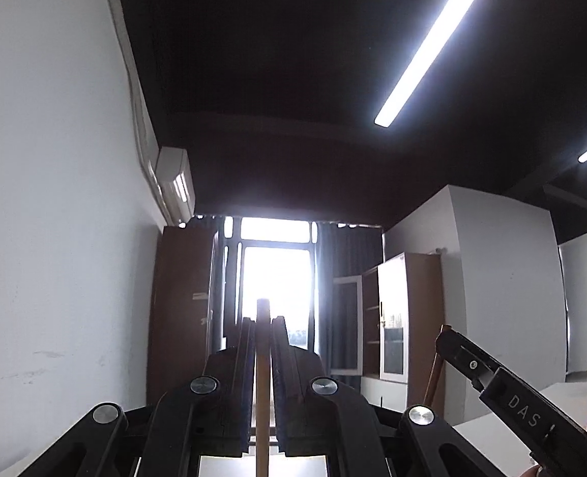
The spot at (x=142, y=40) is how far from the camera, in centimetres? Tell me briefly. Seen from the camera, the spot at (x=142, y=40) lies at a depth of 129.4 cm.
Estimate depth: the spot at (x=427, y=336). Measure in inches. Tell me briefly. The distance between the lens and the spot at (x=427, y=336) is 85.6 in.
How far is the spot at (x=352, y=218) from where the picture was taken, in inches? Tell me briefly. The estimated depth of the spot at (x=352, y=218) from the camera is 135.2 in.
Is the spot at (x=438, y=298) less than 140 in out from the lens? yes
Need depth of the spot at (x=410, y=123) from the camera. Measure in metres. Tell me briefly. From the viewpoint of this photo, the spot at (x=410, y=123) is 2.268 m away.
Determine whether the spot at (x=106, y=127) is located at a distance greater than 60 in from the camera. no
